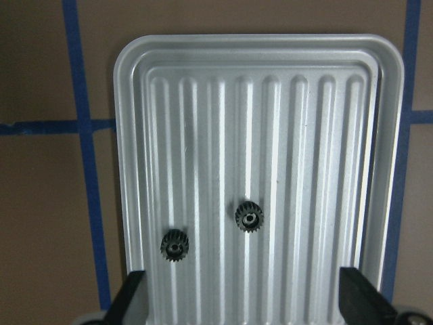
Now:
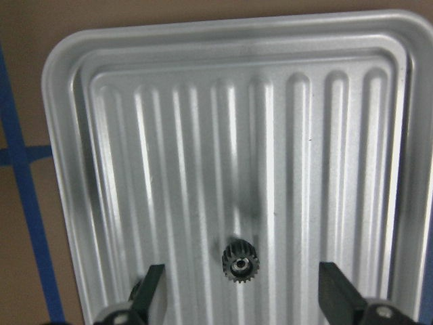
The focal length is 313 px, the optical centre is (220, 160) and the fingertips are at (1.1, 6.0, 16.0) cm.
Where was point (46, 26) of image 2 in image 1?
[114, 31]
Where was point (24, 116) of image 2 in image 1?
[92, 96]
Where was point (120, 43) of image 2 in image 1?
[172, 46]
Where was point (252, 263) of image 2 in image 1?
[258, 217]
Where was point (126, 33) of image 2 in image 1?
[177, 39]
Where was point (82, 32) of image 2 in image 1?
[147, 36]
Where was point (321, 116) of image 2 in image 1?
[314, 108]
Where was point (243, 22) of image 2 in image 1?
[263, 36]
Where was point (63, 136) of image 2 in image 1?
[123, 113]
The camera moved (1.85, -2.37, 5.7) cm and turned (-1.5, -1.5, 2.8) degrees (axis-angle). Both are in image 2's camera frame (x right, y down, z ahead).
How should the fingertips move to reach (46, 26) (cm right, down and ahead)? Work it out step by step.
Match in image 1: (114, 31)
Lens distortion: small
With the camera's turn undone = (114, 31) rotated by (1.5, 1.5, -2.8) degrees = (116, 28)
Parallax in x = 116 - 46 = 70 px
Pixels from centre = 116 - 220 = -104 px
Depth = (focal length * move right - pixels from centre * move ahead) / parallax = (313 * 1.85 - (-104) * 5.7) / 70 = (579.05 - (-592.8)) / 70 = 1171.85 / 70 = 16.7 cm
Right of the camera = (x - centre x) * depth / focal length = (46 - 220) * 16.7 / 313 = -9.3 cm
Down from the camera = (y - centre y) * depth / focal length = (26 - 160) * 16.7 / 313 = -7.1 cm
From the fingertips = (right, down, depth) - fingertips = (-9.3, -7.1, 16.7) - (1.1, 6.0, 16.0) = (-10.4, -13.1, 0.7) cm
Would closing now pinch that exact spot? no
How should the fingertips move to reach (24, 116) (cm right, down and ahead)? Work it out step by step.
Match in image 1: (92, 96)
Lens distortion: small
With the camera's turn undone = (92, 96) rotated by (1.5, 1.5, -2.8) degrees = (98, 94)
Parallax in x = 98 - 24 = 74 px
Pixels from centre = 98 - 220 = -122 px
Depth = (focal length * move right - pixels from centre * move ahead) / parallax = (313 * 1.85 - (-122) * 5.7) / 74 = (579.05 - (-695.4)) / 74 = 1274.45 / 74 = 17.2 cm
Right of the camera = (x - centre x) * depth / focal length = (24 - 220) * 17.2 / 313 = -10.8 cm
Down from the camera = (y - centre y) * depth / focal length = (116 - 160) * 17.2 / 313 = -2.4 cm
From the fingertips = (right, down, depth) - fingertips = (-10.8, -2.4, 17.2) - (1.1, 6.0, 16.0) = (-11.9, -8.4, 1.2) cm
Would closing now pinch that exact spot? no
